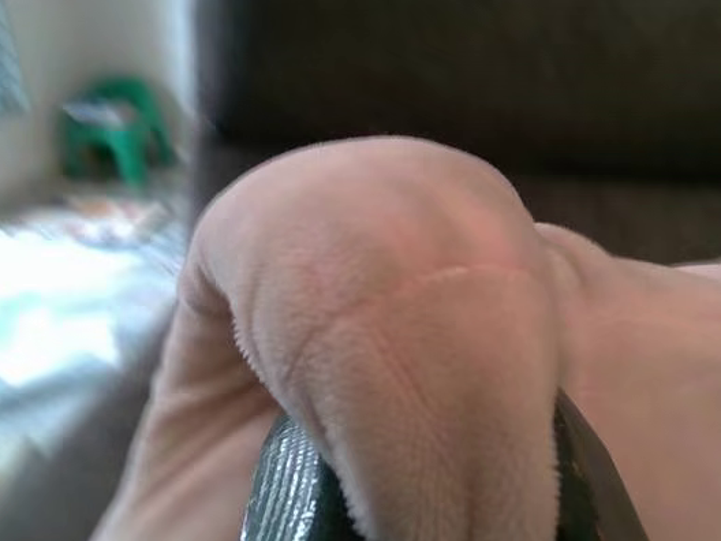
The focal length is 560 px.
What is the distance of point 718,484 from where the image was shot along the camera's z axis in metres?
0.09

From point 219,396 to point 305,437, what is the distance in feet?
0.17

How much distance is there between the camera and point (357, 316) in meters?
0.06

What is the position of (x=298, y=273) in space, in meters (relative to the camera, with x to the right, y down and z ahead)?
(-0.007, 0.000, 0.061)

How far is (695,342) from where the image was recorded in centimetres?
11.1

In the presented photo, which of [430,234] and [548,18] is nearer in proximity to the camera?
[430,234]

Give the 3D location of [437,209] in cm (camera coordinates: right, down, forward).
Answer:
(0.9, -0.7, 6.6)

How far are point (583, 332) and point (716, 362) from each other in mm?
30

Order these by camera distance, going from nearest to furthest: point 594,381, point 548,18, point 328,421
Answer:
point 328,421
point 594,381
point 548,18

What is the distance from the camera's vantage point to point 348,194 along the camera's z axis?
67 mm

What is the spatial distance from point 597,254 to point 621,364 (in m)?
0.03

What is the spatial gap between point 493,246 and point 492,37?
0.50 metres

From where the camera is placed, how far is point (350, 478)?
58 millimetres

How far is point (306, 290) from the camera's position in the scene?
0.06 m

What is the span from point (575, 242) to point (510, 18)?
450mm

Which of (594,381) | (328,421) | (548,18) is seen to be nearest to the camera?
(328,421)

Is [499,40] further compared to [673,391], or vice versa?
[499,40]

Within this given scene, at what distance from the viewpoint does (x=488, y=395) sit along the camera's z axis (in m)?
0.06

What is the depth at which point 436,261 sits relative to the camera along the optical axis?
2.39 inches

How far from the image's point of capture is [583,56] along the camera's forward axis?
504mm

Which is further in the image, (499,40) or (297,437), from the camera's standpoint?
(499,40)

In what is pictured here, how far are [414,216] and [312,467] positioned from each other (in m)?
0.03

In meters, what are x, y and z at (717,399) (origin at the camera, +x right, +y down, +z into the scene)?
(0.069, 0.025, 0.103)
